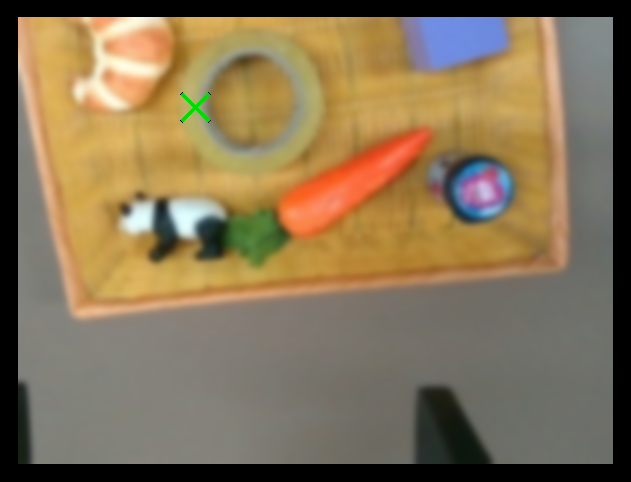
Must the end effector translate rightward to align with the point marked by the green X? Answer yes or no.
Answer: No
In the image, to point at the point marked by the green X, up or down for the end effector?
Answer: To aim directly at the point marked by the green X, the end effector must shift, in its own camera frame, up.
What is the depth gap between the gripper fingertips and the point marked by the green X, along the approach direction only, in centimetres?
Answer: The approach depth from the fingertips to the point marked by the green X is about 36.1 cm.
